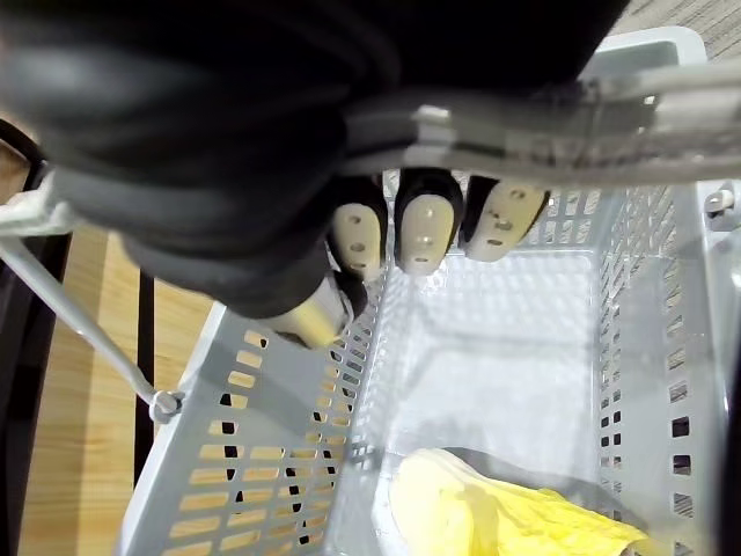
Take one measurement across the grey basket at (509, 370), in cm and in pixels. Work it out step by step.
True span ≈ 22.7 cm
Opposite edges: (186, 370), (718, 370)
Span in pixels = 718 − 186 = 532 px
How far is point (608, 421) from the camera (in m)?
0.24
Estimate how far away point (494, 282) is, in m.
0.34
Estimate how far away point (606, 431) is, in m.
0.24
